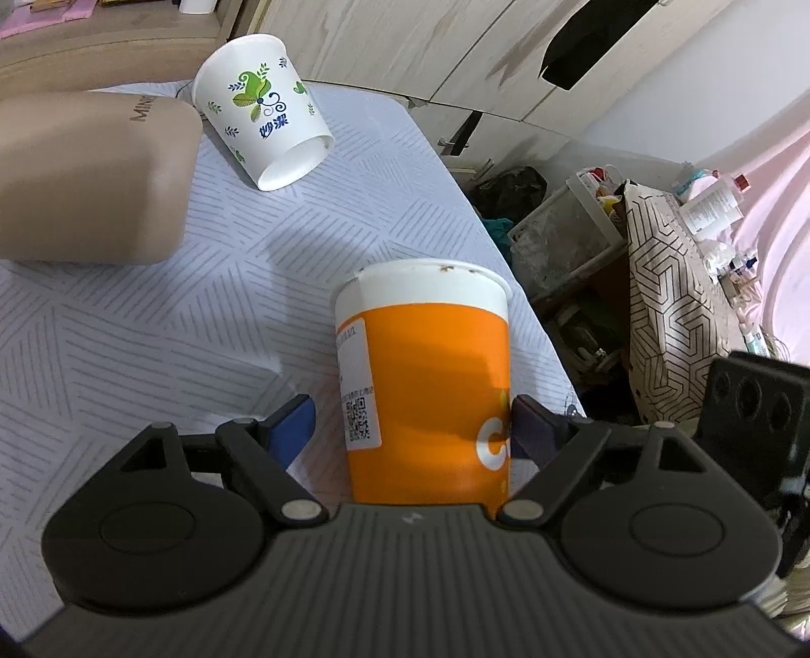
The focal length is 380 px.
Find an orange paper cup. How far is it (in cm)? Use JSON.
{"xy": [423, 327], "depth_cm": 13.1}
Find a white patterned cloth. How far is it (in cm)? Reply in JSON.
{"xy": [206, 336], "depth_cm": 15.4}
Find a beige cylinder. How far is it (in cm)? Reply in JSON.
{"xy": [114, 211], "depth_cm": 10.4}
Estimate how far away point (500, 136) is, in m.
0.938
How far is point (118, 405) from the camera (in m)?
0.118
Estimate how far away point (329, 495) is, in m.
0.153
